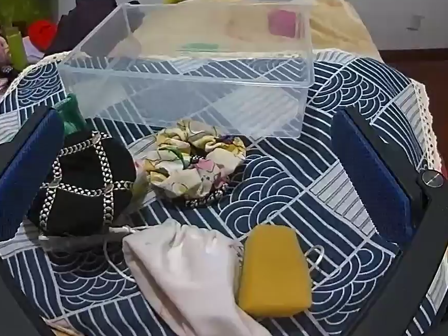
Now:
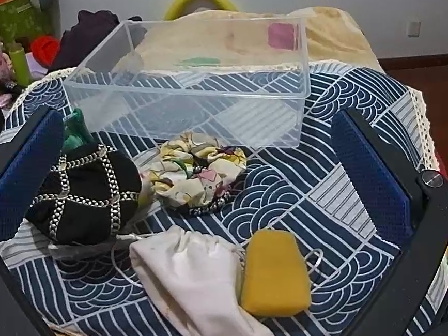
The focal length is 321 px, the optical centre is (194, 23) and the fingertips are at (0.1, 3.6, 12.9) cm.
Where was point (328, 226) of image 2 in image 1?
[330, 221]
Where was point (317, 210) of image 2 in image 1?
[317, 204]
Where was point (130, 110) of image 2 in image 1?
[126, 96]
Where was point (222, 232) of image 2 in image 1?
[220, 226]
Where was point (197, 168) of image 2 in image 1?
[194, 158]
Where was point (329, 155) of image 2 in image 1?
[331, 147]
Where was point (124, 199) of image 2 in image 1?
[117, 189]
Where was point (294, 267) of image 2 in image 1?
[295, 265]
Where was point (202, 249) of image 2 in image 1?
[199, 245]
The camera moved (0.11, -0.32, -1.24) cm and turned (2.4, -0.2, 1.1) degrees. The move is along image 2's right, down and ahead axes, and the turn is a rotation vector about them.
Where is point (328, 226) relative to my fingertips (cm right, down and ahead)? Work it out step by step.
Match in image 1: (330, 221)
Lens distortion: too large to triangulate
Depth by eye ≈ 20.8 cm
Right of the camera ≈ 11.0 cm
Down from the camera ≈ 16.6 cm
From the fingertips = (right, down, depth) − fingertips = (11.0, 16.6, 20.8) − (0.1, 3.6, 12.9) = (10.9, 13.0, 7.9) cm
Between the fingers? no
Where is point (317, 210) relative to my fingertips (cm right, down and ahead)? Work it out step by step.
Match in image 1: (317, 204)
Lens distortion: too large to triangulate
Depth by eye ≈ 22.5 cm
Right of the camera ≈ 10.4 cm
Down from the camera ≈ 15.9 cm
From the fingertips = (right, down, depth) − fingertips = (10.4, 15.9, 22.5) − (0.1, 3.6, 12.9) = (10.3, 12.3, 9.6) cm
Between the fingers? no
